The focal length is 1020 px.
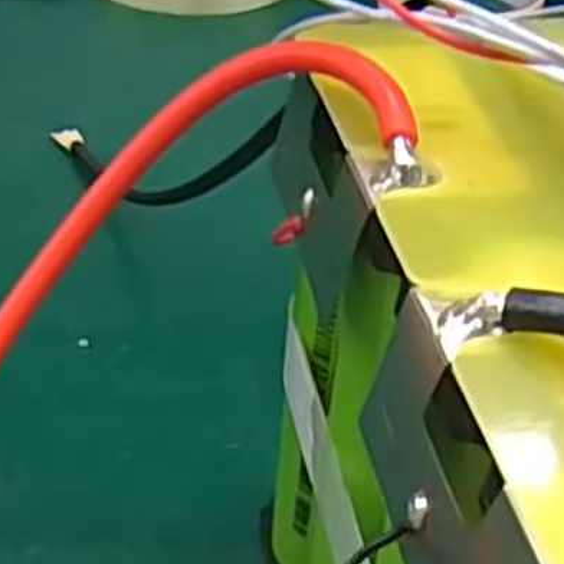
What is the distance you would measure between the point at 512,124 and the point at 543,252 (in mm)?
35

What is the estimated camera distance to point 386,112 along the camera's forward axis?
16.0 cm

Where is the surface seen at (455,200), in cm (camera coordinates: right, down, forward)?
(2.5, -1.2, 15.1)

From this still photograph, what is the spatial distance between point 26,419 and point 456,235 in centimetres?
19.7

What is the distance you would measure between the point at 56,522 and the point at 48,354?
6.7cm

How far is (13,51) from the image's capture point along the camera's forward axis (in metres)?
0.518

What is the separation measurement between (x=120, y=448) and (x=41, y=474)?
25mm

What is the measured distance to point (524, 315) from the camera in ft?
0.404

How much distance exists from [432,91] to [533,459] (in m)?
0.084

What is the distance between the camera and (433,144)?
0.163m

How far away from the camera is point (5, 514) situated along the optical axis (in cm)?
27.7

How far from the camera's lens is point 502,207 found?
0.494 feet

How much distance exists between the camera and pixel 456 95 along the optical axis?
17.6 centimetres

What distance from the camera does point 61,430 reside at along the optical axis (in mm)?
305

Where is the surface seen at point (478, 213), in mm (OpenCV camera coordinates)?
(28, -10, 149)

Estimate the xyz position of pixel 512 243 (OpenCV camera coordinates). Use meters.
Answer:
(0.032, -0.005, 0.143)

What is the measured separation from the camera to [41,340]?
0.333m
